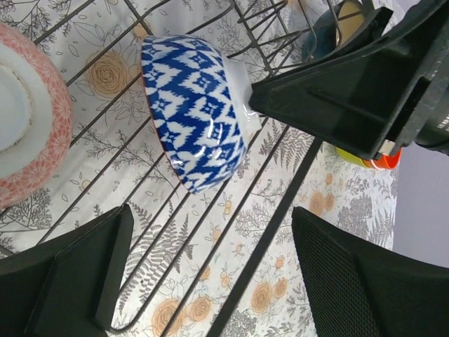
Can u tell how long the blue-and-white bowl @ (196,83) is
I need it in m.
Roughly 0.090 metres.
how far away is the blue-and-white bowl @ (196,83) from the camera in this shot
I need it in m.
About 0.163 metres from the camera.
